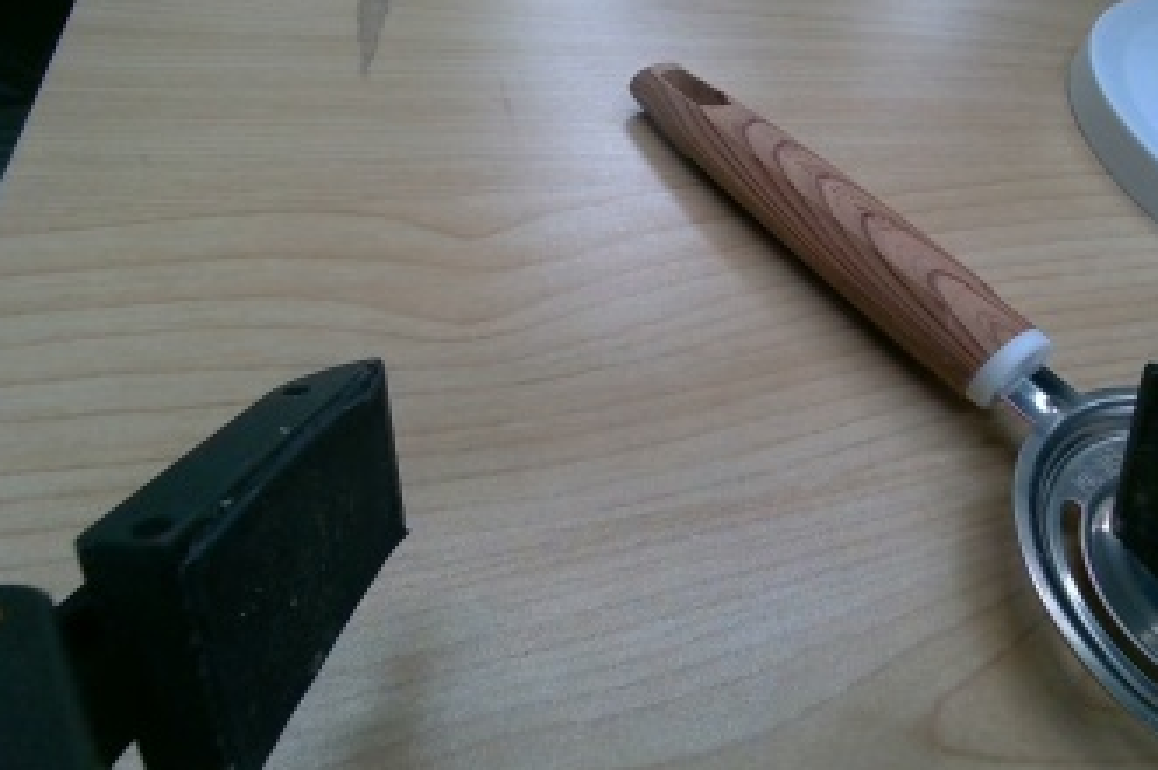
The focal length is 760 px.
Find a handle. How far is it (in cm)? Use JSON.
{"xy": [918, 295], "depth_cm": 14.6}
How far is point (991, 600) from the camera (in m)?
0.126
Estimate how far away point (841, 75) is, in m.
0.233
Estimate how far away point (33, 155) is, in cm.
16.0
